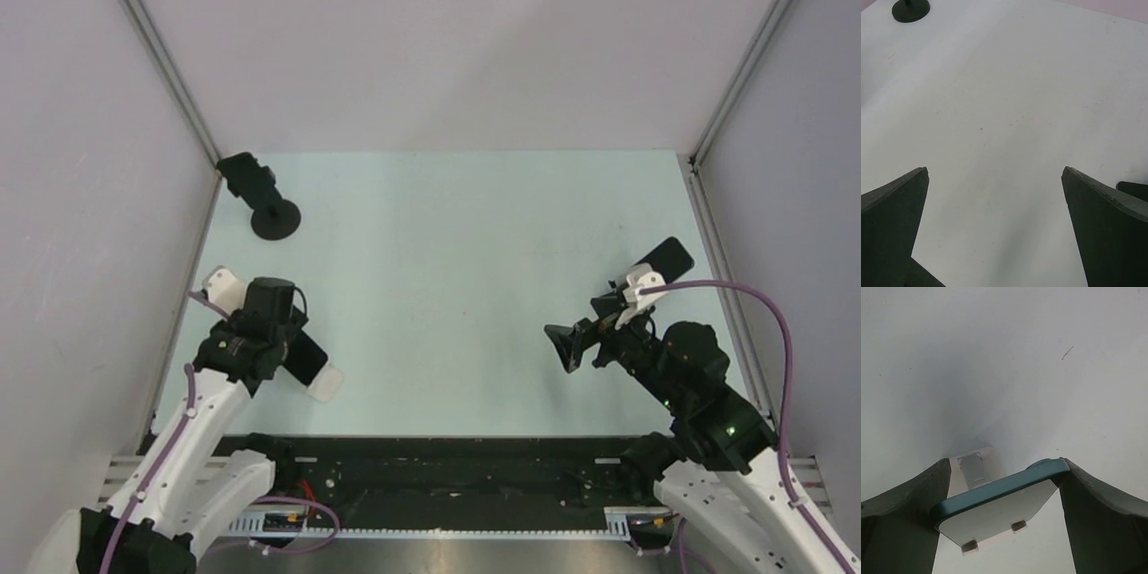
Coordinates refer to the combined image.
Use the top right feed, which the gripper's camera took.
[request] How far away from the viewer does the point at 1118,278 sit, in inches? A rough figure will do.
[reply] 3 inches
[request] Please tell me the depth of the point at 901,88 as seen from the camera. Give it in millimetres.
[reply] 524 millimetres
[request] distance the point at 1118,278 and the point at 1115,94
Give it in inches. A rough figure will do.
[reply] 17 inches
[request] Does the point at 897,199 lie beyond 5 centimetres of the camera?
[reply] yes
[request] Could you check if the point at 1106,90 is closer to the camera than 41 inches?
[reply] yes
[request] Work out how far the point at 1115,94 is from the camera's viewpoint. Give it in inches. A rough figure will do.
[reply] 18 inches
